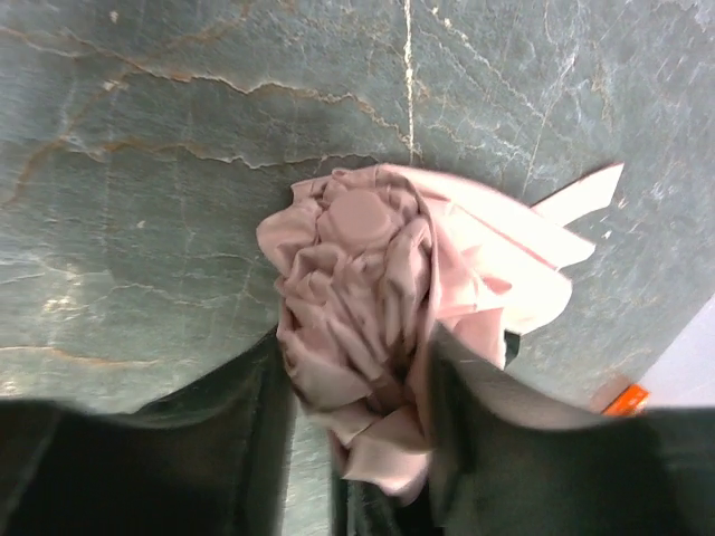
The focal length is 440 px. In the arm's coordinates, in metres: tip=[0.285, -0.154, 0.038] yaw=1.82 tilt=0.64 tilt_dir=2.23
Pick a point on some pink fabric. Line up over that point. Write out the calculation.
Pink fabric: pixel (385, 250)
Spot straight below the gripper: (358, 327)
Gap right in the image ~ 0.005 m
Gap up in the image ~ 0.034 m
Image right, in the arm's axes = (cos(yaw), sin(yaw)) = (cos(1.82), sin(1.82)) = (-0.247, 0.969)
Image up, in the arm's axes = (-sin(yaw), cos(yaw)) = (-0.969, -0.247)
Move = gap right * image right + gap up * image up = 0.005 * (-0.247, 0.969) + 0.034 * (-0.969, -0.247) = (-0.034, -0.004) m
New position = tip + move = (0.285, -0.154) + (-0.034, -0.004) = (0.251, -0.158) m
Distance to move = sqrt((-0.034)**2 + (-0.004)**2) = 0.034 m
Lined up already (within 0.02 m)? 0.034 >= 0.02, so no
